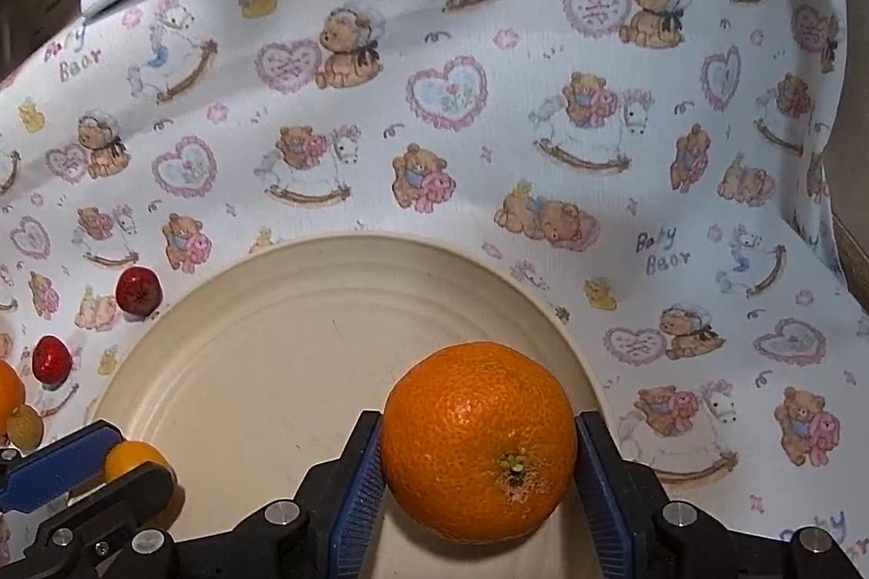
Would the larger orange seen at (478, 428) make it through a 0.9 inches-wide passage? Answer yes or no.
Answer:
no
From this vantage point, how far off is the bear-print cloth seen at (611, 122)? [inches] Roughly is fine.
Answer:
Around 7 inches.
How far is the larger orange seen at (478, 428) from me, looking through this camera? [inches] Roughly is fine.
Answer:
The camera is 4 inches from the larger orange seen at (478, 428).
